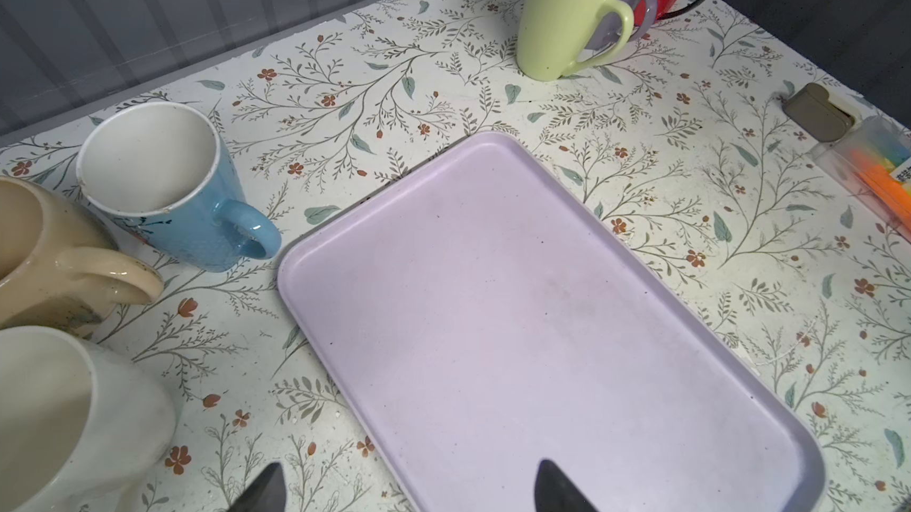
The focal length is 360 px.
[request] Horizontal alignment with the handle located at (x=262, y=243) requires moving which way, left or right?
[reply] left
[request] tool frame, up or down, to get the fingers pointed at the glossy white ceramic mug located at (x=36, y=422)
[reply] down
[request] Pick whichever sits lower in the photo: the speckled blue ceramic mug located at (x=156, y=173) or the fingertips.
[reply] the fingertips
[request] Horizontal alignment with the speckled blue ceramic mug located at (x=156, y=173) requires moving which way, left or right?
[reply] left
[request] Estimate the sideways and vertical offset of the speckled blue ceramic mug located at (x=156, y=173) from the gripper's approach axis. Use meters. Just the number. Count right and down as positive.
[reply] -0.183, -0.035
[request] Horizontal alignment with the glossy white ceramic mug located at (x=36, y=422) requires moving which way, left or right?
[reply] left
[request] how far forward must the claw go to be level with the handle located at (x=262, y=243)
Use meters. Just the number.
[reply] 0.155
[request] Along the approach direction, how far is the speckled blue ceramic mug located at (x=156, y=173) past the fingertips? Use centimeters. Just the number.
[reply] 20.7
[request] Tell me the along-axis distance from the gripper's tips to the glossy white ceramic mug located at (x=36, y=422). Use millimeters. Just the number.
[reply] 93
